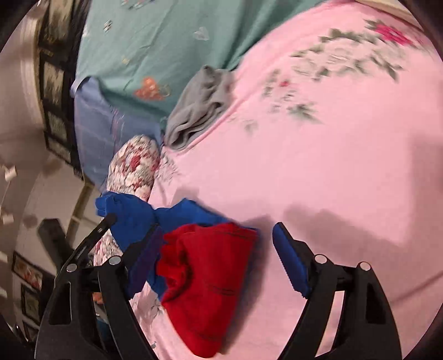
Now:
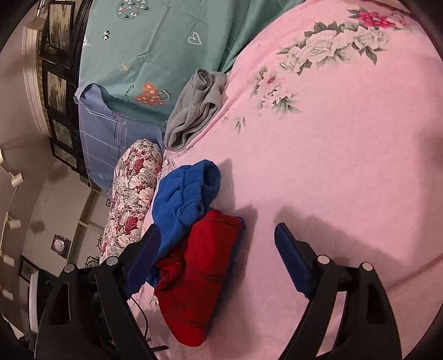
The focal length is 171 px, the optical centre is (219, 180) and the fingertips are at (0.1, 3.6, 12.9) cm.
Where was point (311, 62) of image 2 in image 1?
[329, 70]
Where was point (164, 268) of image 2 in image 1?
[171, 276]
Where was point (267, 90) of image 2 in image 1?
[280, 94]
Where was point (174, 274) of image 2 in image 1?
[182, 283]
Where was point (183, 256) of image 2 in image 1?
[190, 265]
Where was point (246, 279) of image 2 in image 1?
[264, 294]
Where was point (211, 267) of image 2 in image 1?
[222, 280]
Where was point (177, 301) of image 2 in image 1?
[185, 311]
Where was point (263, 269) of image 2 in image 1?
[281, 284]
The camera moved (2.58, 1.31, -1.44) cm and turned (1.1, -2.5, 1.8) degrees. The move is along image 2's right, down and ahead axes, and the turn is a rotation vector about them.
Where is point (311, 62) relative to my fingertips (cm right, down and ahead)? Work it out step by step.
Same point in image 1: (329, 70)
Lens distortion: too large to triangulate
Depth by eye ≈ 18.6 cm
Right of the camera ≈ 14.3 cm
Down from the camera ≈ -18.3 cm
From the fingertips = (right, down, depth) − fingertips = (14.3, -18.3, 18.6) − (0.1, 3.6, 12.9) = (14.2, -21.9, 5.7) cm
Between the fingers? no
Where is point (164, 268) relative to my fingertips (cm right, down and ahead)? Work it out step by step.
Same point in image 1: (171, 276)
Lens distortion: significant, but it mostly cancels in the depth
With the camera's turn undone = (171, 276) rotated by (-1.1, 2.5, -1.8) degrees = (182, 281)
Parallax in x = 182 − 164 = 18 px
Pixels from centre = 182 − 219 = -37 px
Depth = (focal length × move right − pixels from centre × move ahead) / parallax = (171 × 2.58 − (-37) × (-1.44)) / 18 = (441.18 − 53.28) / 18 = 387.9 / 18 = 21.5 cm
Right of the camera ≈ -7.9 cm
Down from the camera ≈ 12.6 cm
From the fingertips = (right, down, depth) − fingertips = (-7.9, 12.6, 21.5) − (0.1, 3.6, 12.9) = (-8.0, 9.0, 8.6) cm
Between the fingers? no
